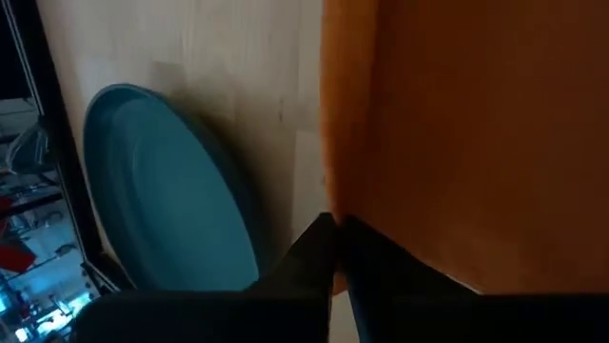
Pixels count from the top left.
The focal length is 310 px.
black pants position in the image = Black pants not visible.
the spot at column 185, row 54 depth value (mm) = 183
deeper of the spot at column 254, row 44 and the spot at column 533, row 121 = spot at column 254, row 44
the plate camera range (mm) = 231
